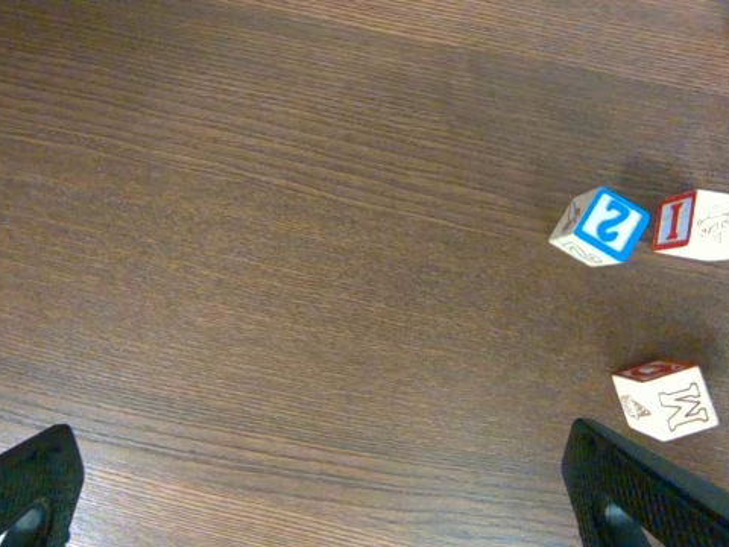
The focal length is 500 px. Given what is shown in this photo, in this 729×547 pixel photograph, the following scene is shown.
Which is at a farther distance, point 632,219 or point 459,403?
point 459,403

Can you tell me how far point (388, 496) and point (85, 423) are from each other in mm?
176

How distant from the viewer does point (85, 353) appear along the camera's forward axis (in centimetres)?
27.1

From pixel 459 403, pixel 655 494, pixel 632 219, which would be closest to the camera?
pixel 655 494

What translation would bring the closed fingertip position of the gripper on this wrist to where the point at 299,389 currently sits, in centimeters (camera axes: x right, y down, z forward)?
(-2.8, 3.2, 18.1)

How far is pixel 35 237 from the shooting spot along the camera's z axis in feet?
0.899

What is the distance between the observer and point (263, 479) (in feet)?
0.892

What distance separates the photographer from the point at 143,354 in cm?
27.3

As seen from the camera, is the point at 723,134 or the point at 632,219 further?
the point at 723,134

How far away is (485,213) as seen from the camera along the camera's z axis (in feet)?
0.942

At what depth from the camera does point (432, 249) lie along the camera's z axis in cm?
28.4

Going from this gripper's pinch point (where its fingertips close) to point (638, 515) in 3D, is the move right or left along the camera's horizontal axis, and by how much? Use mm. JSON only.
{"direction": "right", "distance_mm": 49}

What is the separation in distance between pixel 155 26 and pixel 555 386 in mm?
313

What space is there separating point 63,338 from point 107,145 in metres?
0.116

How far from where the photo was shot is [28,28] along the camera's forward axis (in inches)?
11.09

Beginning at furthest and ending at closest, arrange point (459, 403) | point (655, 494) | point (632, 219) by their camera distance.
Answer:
1. point (459, 403)
2. point (632, 219)
3. point (655, 494)

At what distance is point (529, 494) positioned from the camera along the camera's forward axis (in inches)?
10.97

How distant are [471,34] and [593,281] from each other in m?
0.159

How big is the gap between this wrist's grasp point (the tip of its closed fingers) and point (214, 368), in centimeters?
19.6

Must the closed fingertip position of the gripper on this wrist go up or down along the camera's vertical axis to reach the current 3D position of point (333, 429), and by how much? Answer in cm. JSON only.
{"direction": "down", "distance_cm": 5.3}

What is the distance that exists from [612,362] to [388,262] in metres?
0.137

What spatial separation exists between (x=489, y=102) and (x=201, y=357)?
0.728 feet

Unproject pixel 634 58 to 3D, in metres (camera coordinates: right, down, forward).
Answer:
(0.156, -0.125, 0.297)

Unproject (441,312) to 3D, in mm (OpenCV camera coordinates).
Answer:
(43, 22, 282)

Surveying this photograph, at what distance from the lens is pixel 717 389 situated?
0.941 ft

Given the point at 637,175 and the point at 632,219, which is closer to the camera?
the point at 632,219

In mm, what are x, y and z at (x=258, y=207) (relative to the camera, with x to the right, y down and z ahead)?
(-61, -38, 281)
